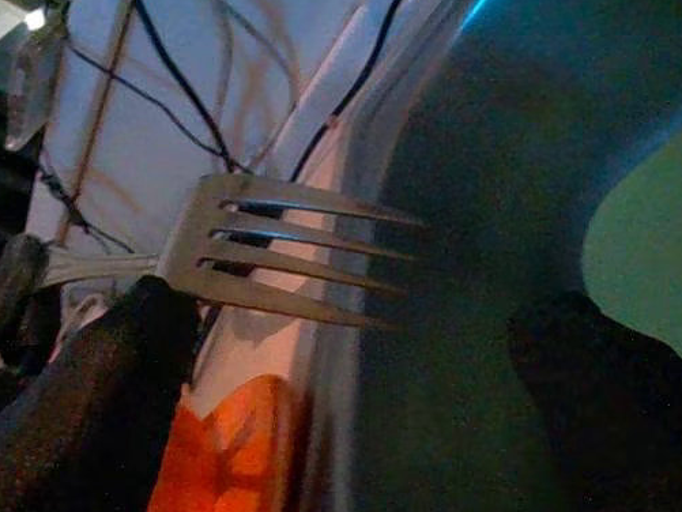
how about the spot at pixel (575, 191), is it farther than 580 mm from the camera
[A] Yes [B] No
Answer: B
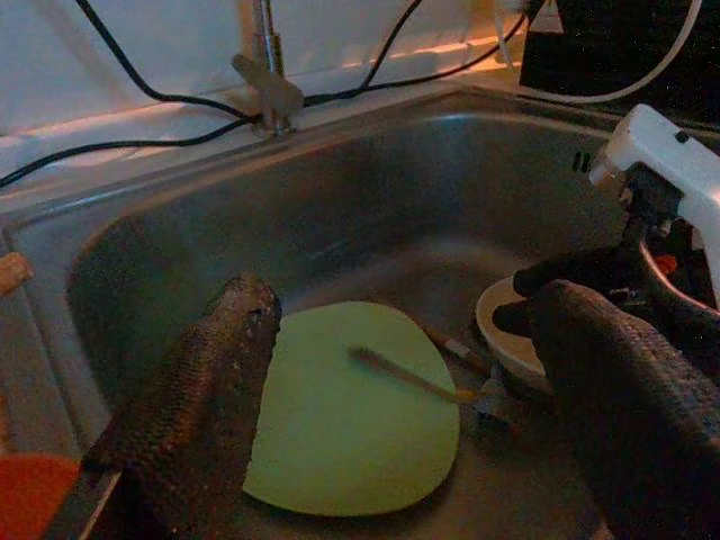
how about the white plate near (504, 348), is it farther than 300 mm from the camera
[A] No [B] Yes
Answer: B
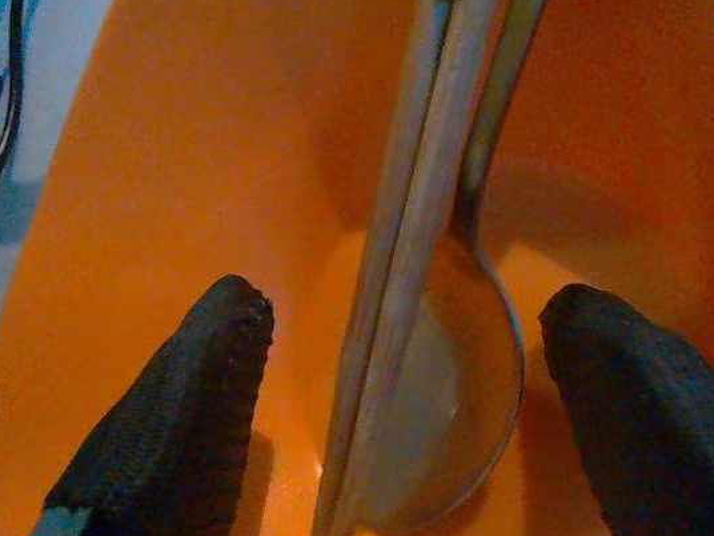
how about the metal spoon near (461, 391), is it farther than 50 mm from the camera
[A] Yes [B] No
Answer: A
